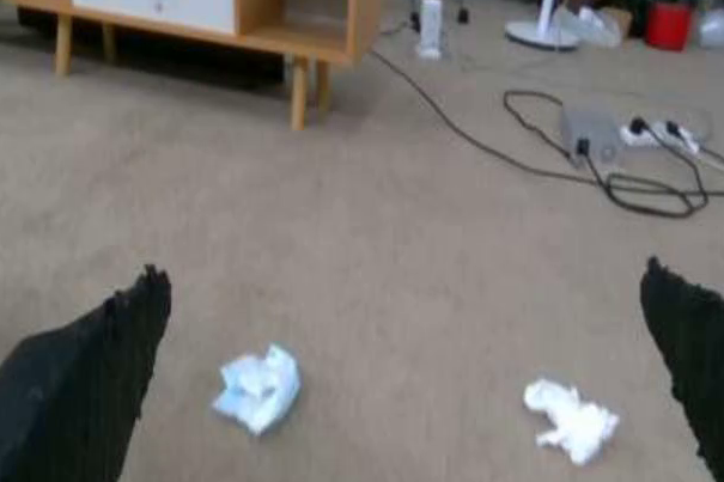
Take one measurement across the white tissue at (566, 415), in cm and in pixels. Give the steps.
Actual span ≈ 7.5 cm
Endpoints: (550, 445), (578, 394)
Apparent span = √((578 − 550)² + (445 − 394)²) = 58 px
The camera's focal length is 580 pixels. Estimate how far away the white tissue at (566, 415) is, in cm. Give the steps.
Distance = focal length × actual span ÷ apparent span = 580 × 7.5 ÷ 58 = 75.0 cm
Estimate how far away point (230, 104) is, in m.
1.546
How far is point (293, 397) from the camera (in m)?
0.708
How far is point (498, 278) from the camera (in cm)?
100.8
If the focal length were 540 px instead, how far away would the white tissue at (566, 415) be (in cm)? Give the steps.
Distance = focal length × actual span ÷ apparent span = 540 × 7.5 ÷ 58 = 69.8 cm
